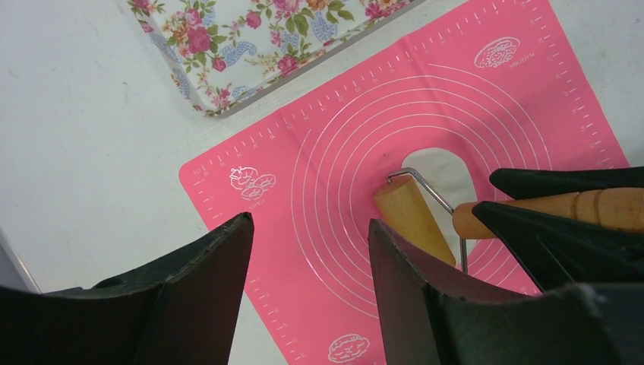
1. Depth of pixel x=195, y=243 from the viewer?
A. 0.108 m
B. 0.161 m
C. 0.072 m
A
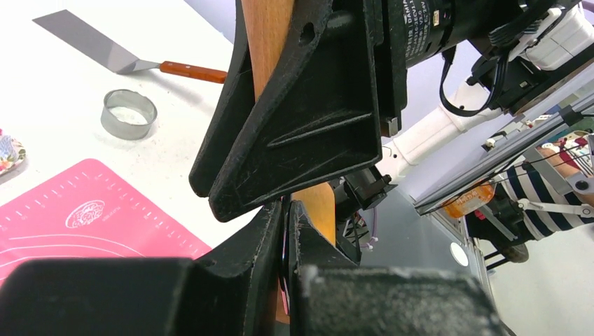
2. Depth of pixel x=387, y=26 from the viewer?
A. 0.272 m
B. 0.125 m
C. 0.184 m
B
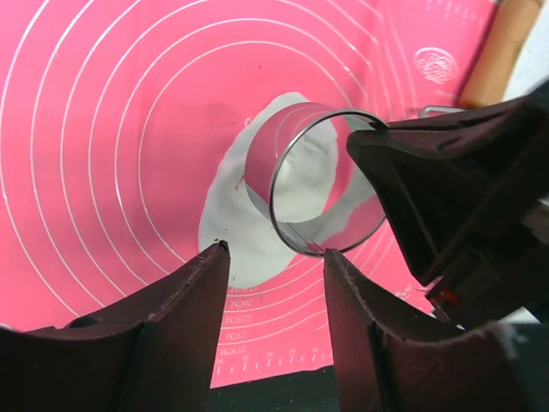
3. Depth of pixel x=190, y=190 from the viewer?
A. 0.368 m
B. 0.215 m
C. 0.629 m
B
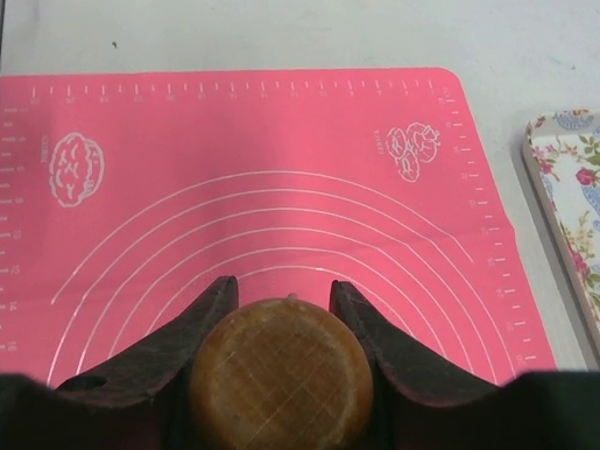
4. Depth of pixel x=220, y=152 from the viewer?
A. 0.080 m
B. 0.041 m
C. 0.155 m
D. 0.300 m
D
